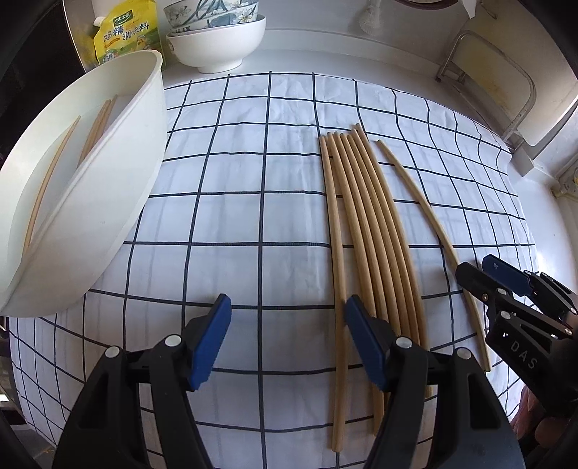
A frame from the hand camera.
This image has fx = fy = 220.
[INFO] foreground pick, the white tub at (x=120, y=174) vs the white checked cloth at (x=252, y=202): the white tub
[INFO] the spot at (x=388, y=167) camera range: 6.8 inches
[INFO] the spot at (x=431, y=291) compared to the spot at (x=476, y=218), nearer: the spot at (x=431, y=291)
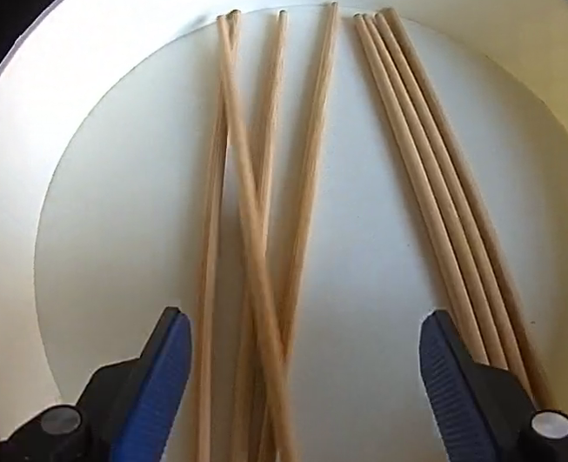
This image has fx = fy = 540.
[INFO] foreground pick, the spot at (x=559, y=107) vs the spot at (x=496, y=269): the spot at (x=496, y=269)
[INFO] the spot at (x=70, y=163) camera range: 8.6 inches
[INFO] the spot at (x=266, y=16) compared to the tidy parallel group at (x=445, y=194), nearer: the tidy parallel group at (x=445, y=194)
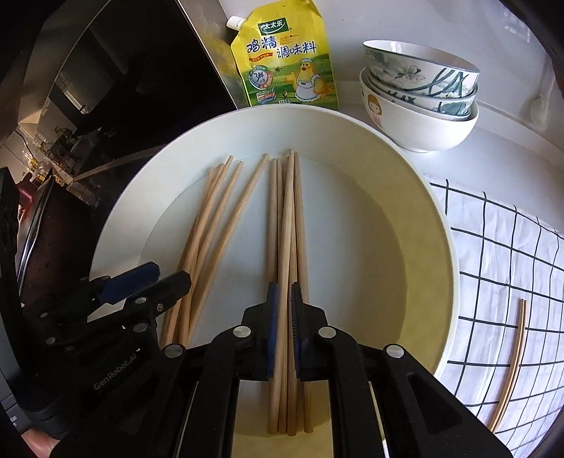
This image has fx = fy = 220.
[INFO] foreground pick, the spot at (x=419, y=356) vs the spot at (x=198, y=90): the spot at (x=419, y=356)
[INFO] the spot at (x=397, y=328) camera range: 4.9 inches
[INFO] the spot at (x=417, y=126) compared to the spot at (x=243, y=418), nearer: the spot at (x=243, y=418)
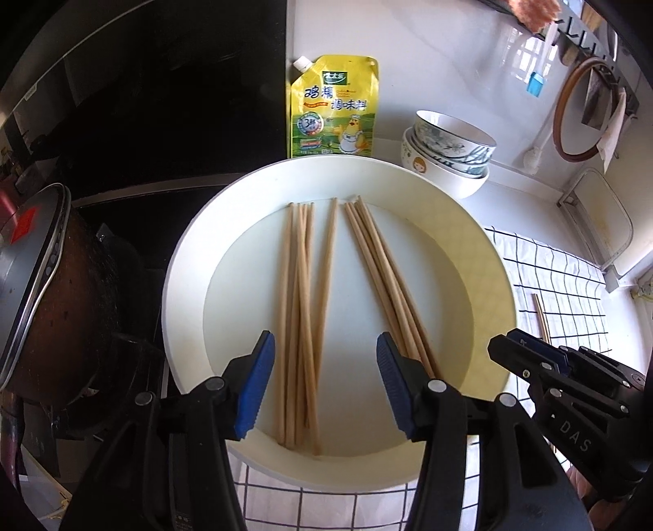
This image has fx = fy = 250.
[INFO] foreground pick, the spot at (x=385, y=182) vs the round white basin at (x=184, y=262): the round white basin at (x=184, y=262)
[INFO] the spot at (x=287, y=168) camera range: 9.2 inches
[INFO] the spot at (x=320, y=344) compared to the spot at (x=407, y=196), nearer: the spot at (x=320, y=344)
